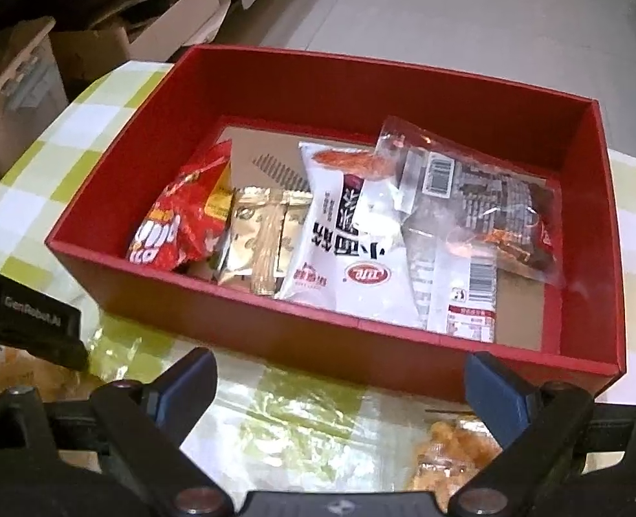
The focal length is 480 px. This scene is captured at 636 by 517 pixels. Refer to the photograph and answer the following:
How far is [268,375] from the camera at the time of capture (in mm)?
254

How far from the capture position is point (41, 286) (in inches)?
11.68

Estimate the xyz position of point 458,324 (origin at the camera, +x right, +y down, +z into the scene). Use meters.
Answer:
(0.074, 0.035, 0.245)

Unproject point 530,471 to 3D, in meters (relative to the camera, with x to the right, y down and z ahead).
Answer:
(0.031, 0.032, 0.061)

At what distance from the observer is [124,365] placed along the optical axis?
0.26 m

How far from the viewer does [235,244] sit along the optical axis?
26.6 cm

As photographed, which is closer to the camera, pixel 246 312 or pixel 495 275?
pixel 246 312

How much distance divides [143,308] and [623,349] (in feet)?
0.78

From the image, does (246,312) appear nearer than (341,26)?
Yes

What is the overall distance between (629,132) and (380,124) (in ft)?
2.18

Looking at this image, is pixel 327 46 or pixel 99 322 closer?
pixel 99 322

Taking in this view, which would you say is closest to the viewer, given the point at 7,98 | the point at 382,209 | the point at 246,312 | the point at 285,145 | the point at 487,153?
the point at 246,312

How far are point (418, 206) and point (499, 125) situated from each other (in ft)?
0.29

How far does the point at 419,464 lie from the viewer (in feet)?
0.65

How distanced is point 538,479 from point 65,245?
0.772 feet

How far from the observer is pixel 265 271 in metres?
0.25

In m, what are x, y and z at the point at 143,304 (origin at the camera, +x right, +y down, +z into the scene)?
(-0.094, 0.025, 0.247)

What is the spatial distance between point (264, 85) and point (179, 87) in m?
0.06

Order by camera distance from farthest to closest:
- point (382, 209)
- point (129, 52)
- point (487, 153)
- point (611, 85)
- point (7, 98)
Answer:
point (611, 85) → point (129, 52) → point (7, 98) → point (487, 153) → point (382, 209)

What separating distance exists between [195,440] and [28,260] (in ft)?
0.62

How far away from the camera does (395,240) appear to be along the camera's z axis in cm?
26.6

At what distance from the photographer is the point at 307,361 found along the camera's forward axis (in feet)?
0.79

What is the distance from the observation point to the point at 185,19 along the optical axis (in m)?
0.66
